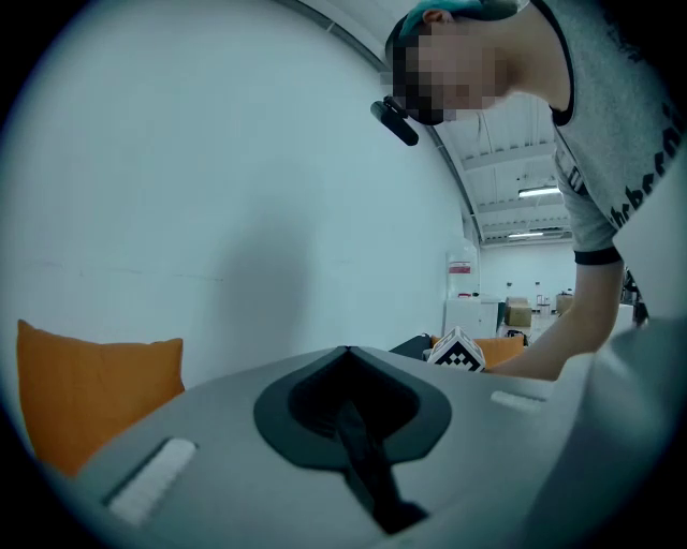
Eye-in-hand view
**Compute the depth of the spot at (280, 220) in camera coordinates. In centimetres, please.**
About 38.4 cm.

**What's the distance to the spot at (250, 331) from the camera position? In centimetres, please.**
About 32.5 cm.

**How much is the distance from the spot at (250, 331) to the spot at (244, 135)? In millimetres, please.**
About 495 mm.

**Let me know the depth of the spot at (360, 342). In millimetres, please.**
About 554 mm.

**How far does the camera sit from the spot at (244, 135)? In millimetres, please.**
About 306 mm.

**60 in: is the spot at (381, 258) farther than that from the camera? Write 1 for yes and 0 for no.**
0

